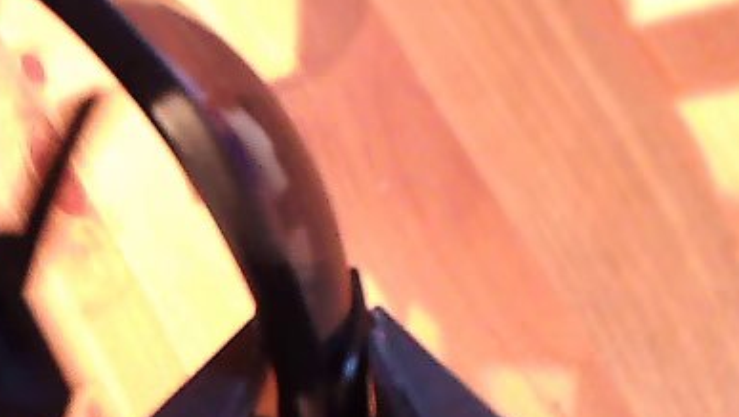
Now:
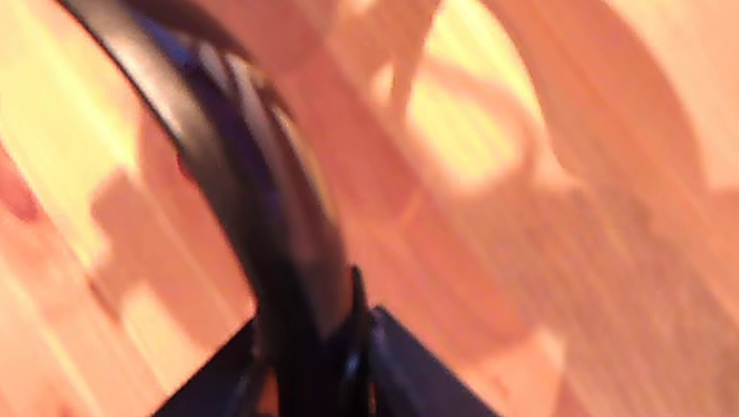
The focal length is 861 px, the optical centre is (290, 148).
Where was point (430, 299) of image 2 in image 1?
[492, 317]
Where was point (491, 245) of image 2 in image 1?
[562, 265]
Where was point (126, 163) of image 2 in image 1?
hidden
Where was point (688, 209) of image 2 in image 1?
out of view
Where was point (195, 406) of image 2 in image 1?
on the gripper
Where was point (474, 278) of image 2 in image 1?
[541, 298]
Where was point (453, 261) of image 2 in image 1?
[520, 279]
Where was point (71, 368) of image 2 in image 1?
[104, 366]
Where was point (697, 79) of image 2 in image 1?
out of view
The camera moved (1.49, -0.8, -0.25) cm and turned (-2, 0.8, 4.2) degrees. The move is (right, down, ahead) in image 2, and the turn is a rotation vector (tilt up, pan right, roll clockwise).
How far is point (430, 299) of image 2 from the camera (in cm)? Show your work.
Same point in image 1: (492, 317)
Lens distortion: small
Corrected for the turn = (492, 317) rotated by (2, -0.8, -4.2) degrees = (489, 271)
Parallax in x = 489 - 430 = 59 px
Pixels from centre = 489 - 290 = 199 px
Depth = (focal length × move right - pixels from centre × move ahead) / parallax = (861 × 1.49 - 199 × (-0.25)) / 59 = (1282.89 - (-49.75)) / 59 = 1332.64 / 59 = 22.6 cm
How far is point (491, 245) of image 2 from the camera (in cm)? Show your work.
Same point in image 1: (562, 265)
Lens distortion: small
Corrected for the turn = (562, 265) rotated by (2, -0.8, -4.2) degrees = (555, 215)
Parallax in x = 555 - 491 = 64 px
Pixels from centre = 555 - 290 = 265 px
Depth = (focal length × move right - pixels from centre × move ahead) / parallax = (861 × 1.49 - 265 × (-0.25)) / 64 = (1282.89 - (-66.25)) / 64 = 1349.14 / 64 = 21.1 cm
